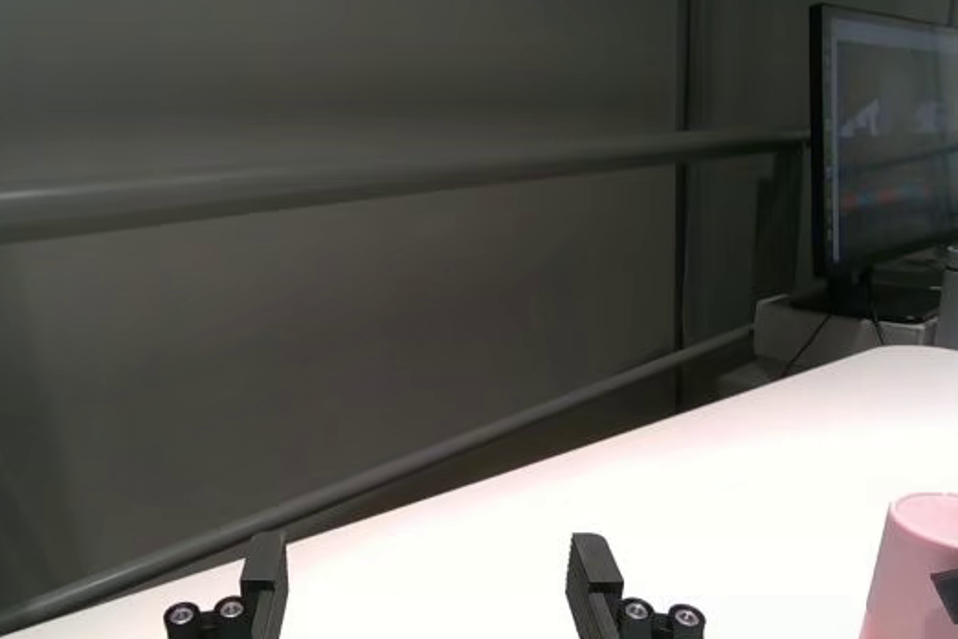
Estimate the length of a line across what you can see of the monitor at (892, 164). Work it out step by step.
True size: about 37.0 cm
Endpoints: (892, 17), (892, 256)
Size in the image = 256 - 17 = 239 px
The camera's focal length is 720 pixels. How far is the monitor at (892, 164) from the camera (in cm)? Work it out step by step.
Depth = focal length * true size / size in the image = 720 * 37.0 / 239 = 111.5 cm
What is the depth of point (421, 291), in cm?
110.1
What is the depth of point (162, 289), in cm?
85.7
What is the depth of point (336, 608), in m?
0.41
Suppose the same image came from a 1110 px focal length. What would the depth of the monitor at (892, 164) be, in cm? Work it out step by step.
Depth = focal length * true size / size in the image = 1110 * 37.0 / 239 = 171.8 cm
